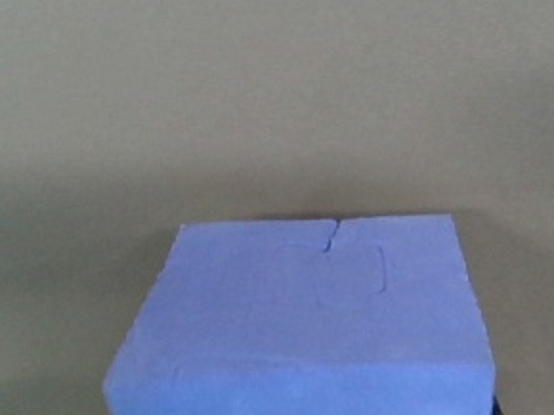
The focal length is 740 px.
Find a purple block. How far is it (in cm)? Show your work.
Position in the image: (300, 381)
Edges: (107, 401), (491, 401)
Apparent size = 491 − 107 = 384 px
Real size ≈ 6.1 cm
Distance from the camera = focal length × real size / apparent size = 740 × 6.1 / 384 = 11.8 cm
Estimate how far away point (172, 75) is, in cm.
17.6
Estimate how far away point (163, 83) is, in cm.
17.7
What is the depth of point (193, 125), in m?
0.178
